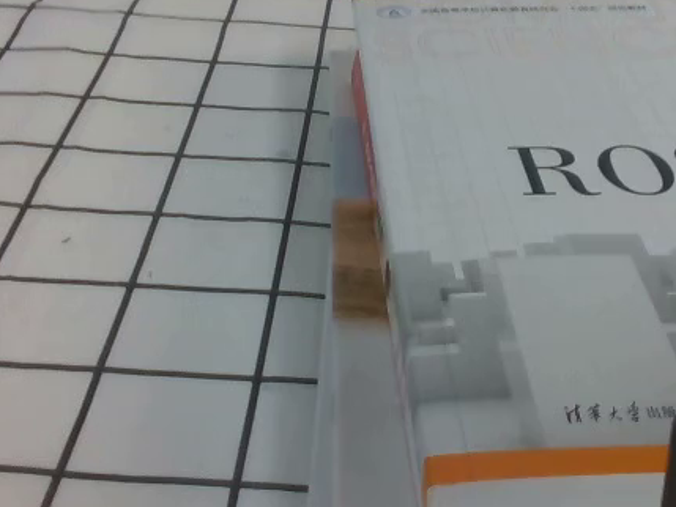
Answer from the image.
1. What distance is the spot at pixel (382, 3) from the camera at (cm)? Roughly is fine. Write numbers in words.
thirty-nine centimetres
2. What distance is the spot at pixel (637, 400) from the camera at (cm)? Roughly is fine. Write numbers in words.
twenty-two centimetres
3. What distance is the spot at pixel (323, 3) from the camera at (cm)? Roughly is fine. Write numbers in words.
forty-nine centimetres
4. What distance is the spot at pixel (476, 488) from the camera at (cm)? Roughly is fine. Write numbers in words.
twenty-one centimetres
